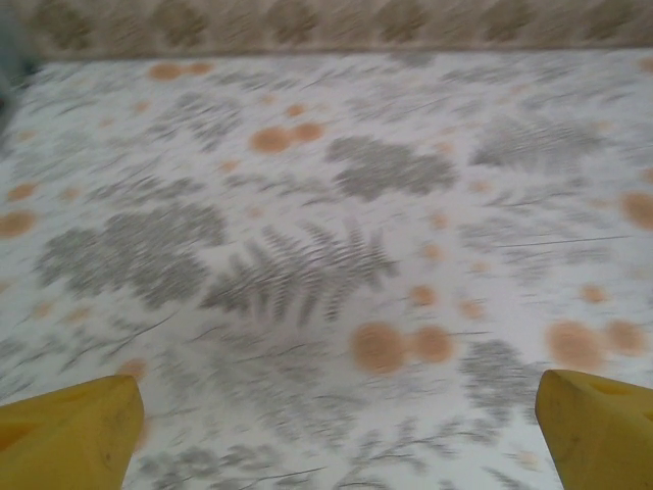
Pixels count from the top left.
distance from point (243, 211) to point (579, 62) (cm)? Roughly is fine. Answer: 47cm.
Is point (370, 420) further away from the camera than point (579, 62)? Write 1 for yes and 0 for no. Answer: 0
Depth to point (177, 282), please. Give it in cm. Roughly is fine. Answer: 32cm.
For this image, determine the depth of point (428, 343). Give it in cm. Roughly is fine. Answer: 29cm.
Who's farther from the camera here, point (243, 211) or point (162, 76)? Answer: Point (162, 76).
